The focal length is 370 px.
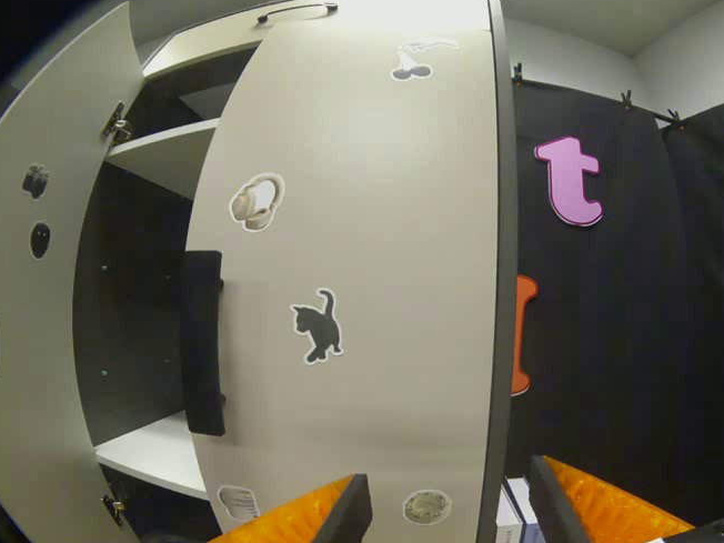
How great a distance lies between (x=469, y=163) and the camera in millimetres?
269

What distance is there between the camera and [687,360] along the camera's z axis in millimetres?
587

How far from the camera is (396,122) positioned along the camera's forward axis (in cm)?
28.0

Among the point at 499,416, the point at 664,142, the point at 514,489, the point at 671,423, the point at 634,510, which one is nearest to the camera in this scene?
the point at 634,510

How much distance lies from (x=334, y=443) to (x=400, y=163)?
0.838 feet

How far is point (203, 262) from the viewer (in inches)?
9.09

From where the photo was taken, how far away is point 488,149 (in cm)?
27.0

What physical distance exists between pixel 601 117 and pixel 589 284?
1.944ft

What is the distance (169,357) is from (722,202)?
51.64 inches

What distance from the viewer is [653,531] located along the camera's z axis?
0.145ft

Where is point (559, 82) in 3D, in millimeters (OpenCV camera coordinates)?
(788, -1008, 1190)

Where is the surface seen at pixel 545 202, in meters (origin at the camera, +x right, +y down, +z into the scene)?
(0.412, -0.196, 0.727)

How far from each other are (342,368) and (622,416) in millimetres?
771

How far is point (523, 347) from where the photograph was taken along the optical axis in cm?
66.5

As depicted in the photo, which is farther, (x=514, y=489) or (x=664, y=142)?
(x=664, y=142)

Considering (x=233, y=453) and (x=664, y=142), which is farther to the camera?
(x=664, y=142)

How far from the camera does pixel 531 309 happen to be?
0.680 m
